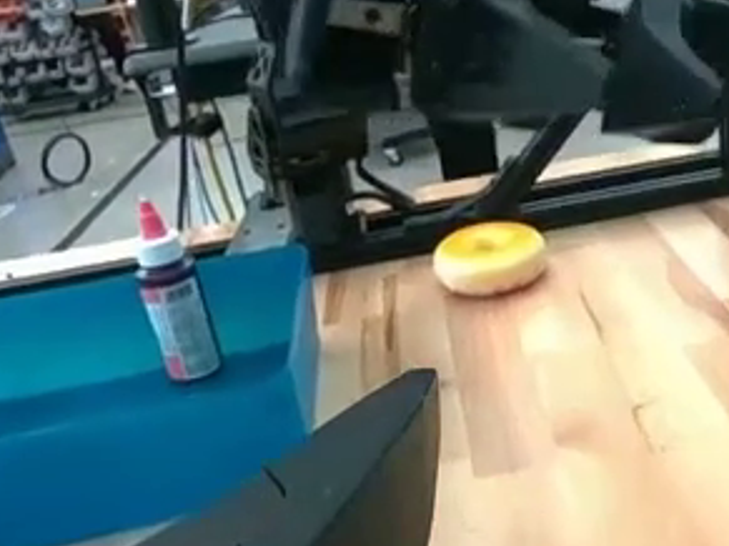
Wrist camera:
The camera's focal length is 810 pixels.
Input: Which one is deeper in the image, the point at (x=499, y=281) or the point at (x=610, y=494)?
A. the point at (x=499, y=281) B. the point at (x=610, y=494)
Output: A. the point at (x=499, y=281)
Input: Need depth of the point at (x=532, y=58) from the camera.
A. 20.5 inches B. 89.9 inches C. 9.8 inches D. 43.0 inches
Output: C. 9.8 inches
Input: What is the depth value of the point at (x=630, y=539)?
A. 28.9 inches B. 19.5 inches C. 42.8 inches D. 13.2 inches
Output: D. 13.2 inches
